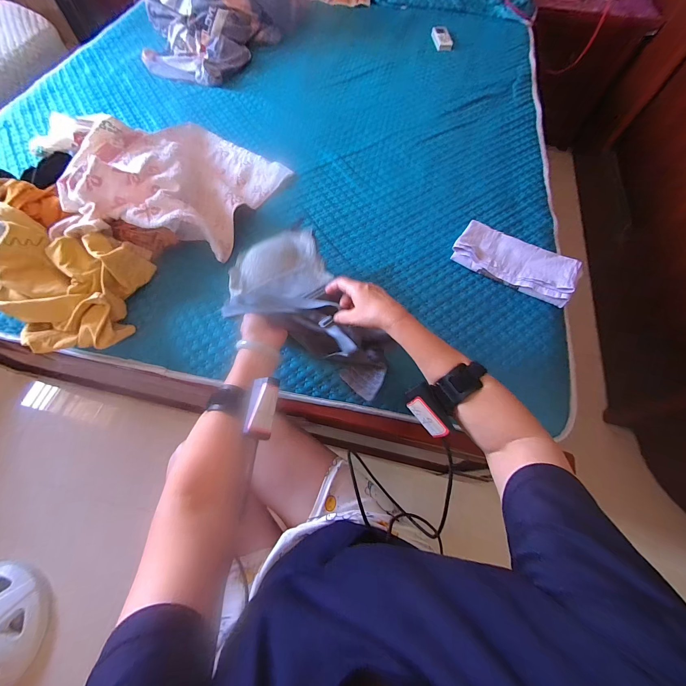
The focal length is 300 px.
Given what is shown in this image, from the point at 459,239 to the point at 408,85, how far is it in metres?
0.663

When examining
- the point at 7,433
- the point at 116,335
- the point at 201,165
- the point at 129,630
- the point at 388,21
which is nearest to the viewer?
the point at 129,630

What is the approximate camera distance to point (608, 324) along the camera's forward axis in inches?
49.60

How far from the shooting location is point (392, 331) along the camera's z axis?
396mm

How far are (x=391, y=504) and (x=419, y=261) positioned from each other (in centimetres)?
46.2

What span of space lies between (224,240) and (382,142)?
0.495 metres

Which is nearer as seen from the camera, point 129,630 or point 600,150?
point 129,630

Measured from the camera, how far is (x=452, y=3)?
3.688 ft

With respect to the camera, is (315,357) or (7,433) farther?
(7,433)

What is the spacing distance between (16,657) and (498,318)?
4.140 feet

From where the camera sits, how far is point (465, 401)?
1.201ft

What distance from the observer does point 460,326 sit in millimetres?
555

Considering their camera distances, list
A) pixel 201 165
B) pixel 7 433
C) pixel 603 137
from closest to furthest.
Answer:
pixel 201 165, pixel 7 433, pixel 603 137

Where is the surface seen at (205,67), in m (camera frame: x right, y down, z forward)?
(-0.391, -0.782, 0.859)

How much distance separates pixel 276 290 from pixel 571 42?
64.43 inches

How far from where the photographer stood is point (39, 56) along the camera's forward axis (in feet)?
3.699

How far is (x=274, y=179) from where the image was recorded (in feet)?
2.352

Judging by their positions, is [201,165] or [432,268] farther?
[201,165]

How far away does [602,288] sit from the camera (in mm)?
1304

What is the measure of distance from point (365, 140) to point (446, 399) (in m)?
0.737

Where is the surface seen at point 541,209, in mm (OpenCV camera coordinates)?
(458, -309, 697)

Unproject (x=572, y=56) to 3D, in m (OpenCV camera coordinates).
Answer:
(0.917, -1.146, 1.210)

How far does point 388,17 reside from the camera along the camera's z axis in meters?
1.143
